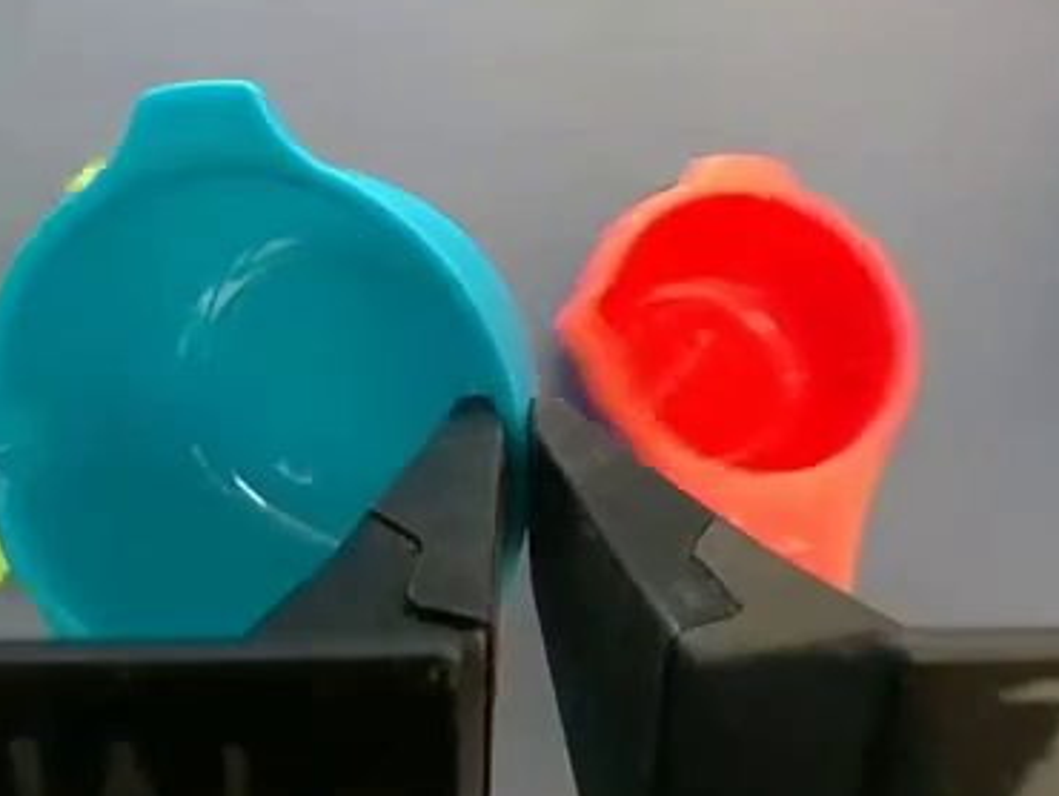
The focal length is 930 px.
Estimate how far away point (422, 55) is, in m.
0.30
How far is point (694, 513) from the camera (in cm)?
7.5
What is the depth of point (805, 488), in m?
0.20
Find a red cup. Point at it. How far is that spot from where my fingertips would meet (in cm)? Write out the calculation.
Where the fingertips would meet: at (532, 457), depth ~ 10.9 cm
Red cup: at (739, 333), depth ~ 23.4 cm
Ahead = object depth - fingertip depth = 23.4 - 10.9 = 12.5 cm
Right of the fingertips ~ 6.4 cm
Down from the fingertips ~ -1.0 cm
Total distance = sqrt(ahead**2 + right**2 + down**2) = sqrt(12.5**2 + 6.4**2 + (-1.0)**2) = 14.1 cm
